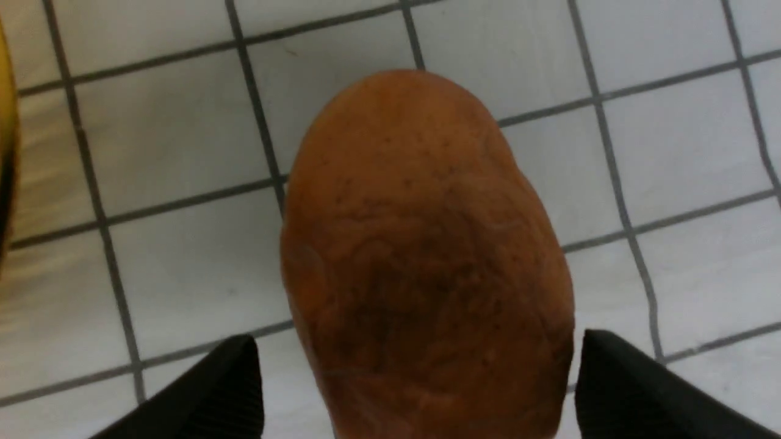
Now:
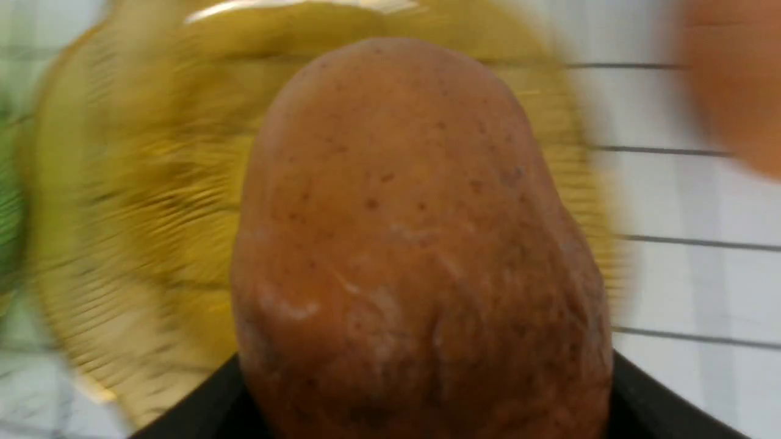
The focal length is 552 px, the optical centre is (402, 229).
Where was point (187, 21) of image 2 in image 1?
out of view
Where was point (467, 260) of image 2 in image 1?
moved
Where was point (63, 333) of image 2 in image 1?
out of view
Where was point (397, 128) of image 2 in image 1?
moved
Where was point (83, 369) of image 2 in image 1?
out of view
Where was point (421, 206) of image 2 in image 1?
moved
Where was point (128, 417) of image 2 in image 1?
out of view
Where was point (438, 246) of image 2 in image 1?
moved
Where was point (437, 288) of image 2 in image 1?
moved
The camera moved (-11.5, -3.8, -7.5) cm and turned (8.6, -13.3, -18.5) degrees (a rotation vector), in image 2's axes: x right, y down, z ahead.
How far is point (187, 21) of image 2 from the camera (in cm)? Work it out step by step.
In image 1: out of view, so can't triangulate
Depth by eye ≈ 25.9 cm
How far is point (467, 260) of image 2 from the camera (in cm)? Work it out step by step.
In image 1: it moved, so can't triangulate
Depth by eye ≈ 6.8 cm
